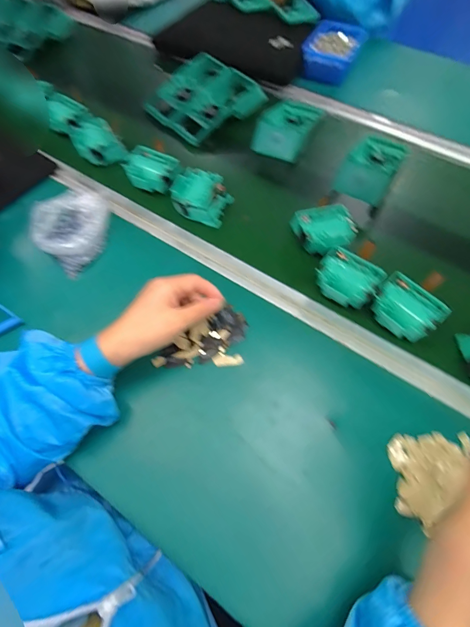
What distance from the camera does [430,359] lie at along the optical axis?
42.4 centimetres

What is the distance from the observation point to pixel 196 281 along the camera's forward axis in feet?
1.280

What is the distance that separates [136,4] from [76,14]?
169 mm

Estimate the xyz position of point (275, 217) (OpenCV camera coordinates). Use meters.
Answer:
(0.068, -0.159, 0.553)

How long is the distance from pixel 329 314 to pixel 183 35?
2.705ft

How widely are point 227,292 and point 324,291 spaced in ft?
0.436

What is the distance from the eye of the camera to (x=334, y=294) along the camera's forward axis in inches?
17.36

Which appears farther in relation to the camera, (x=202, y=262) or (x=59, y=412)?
(x=202, y=262)

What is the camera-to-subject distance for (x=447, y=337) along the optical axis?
0.437 m

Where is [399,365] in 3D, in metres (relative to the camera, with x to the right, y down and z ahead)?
(0.207, 0.065, 0.420)

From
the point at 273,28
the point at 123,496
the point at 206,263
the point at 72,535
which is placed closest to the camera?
the point at 72,535

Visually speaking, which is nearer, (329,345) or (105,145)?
(329,345)

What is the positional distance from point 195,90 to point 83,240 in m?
0.421

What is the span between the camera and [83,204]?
51.1cm

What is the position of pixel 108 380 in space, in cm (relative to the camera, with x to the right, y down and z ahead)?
(-14.2, 7.5, 37.4)

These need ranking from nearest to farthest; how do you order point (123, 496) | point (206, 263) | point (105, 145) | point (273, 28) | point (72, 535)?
point (72, 535) → point (123, 496) → point (206, 263) → point (105, 145) → point (273, 28)

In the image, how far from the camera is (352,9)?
2.792ft

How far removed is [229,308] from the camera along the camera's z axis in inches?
17.99

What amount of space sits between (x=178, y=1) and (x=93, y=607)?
4.366 feet

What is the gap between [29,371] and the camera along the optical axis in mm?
327

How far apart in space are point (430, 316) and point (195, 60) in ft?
2.228

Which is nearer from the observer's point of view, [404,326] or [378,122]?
[404,326]

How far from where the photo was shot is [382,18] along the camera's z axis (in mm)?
872
